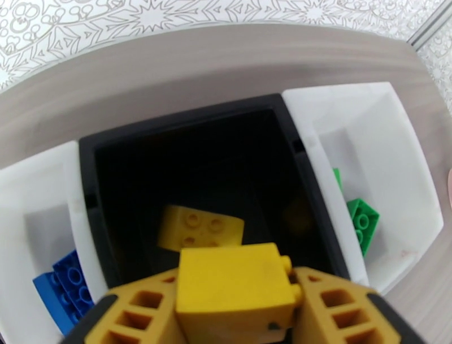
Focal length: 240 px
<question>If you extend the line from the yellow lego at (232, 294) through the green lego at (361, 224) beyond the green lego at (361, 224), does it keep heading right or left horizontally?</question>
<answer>right</answer>
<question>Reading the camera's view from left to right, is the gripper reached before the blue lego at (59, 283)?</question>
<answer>no</answer>
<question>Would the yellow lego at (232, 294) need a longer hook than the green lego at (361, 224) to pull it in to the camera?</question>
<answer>no</answer>
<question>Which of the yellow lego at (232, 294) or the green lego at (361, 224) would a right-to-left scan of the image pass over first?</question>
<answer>the green lego</answer>
